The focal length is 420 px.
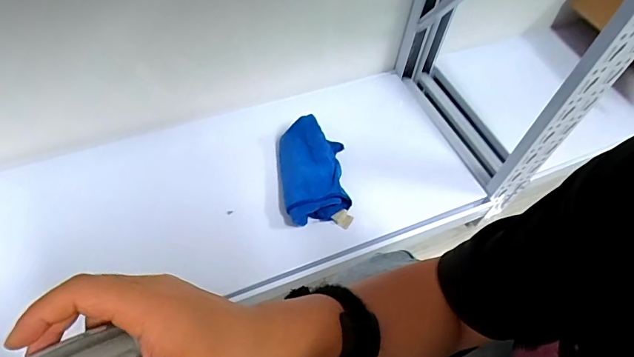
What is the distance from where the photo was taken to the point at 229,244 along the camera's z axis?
2.449ft

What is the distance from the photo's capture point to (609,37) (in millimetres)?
540

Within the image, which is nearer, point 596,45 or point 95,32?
point 596,45

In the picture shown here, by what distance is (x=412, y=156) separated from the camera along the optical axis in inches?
35.61

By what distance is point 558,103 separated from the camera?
0.639m

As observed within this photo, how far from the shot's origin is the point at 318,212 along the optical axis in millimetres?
766

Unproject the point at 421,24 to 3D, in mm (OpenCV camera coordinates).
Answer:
(225, -329, 896)

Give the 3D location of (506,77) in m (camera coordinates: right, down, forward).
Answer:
(0.567, -0.302, 1.248)

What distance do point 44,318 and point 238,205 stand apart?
1.843ft

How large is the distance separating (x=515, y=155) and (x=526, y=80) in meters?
0.659

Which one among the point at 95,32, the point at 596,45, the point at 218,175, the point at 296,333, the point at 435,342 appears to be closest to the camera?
the point at 296,333

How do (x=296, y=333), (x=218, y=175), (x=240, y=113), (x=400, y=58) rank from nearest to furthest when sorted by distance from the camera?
(x=296, y=333)
(x=218, y=175)
(x=240, y=113)
(x=400, y=58)

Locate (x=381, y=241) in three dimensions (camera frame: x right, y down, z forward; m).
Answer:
(0.119, 0.116, 0.773)

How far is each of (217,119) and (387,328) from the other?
0.615 m

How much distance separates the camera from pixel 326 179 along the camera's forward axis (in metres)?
0.769

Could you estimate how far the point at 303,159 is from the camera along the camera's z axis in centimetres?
78.3

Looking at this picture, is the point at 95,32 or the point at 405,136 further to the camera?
the point at 405,136

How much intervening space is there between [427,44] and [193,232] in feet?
2.190

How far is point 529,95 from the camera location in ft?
4.405

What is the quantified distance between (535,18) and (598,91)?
52.0 cm

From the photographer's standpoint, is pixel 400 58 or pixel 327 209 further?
pixel 400 58

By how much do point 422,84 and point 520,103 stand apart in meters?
0.495

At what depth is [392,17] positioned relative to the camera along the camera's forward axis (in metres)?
0.928
